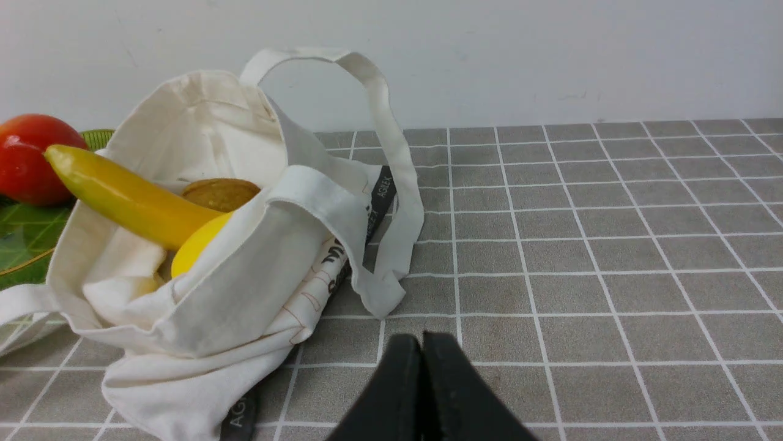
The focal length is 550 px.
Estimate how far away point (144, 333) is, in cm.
28.3
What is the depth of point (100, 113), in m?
0.612
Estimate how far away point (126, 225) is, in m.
0.364
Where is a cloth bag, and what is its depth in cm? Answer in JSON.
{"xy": [208, 328], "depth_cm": 28.7}
